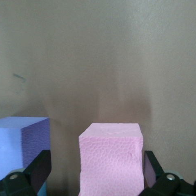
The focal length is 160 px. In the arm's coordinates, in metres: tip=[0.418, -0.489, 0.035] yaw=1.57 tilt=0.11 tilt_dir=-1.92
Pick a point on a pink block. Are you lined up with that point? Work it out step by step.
Pink block: at (111, 159)
Spot straight below the gripper: (97, 159)
Offset right in the picture: about 0.017 m
Offset up in the picture: about 0.009 m
Picture right, in the arm's axes = (cos(yaw), sin(yaw)) = (cos(1.57), sin(1.57)) = (0.001, 1.000)
Picture up, in the arm's axes = (-sin(yaw), cos(yaw)) = (-1.000, 0.001)
Move = offset right * picture right + offset up * picture up = 0.017 * (0.001, 1.000) + 0.009 * (-1.000, 0.001) = (-0.009, 0.017) m
Goal = tip + move = (0.418, -0.489) + (-0.009, 0.017) = (0.409, -0.472) m
Distance to move = sqrt((-0.009)^2 + 0.017^2) = 0.019 m
Lined up (within 0.02 m)? 0.019 < 0.02, so yes
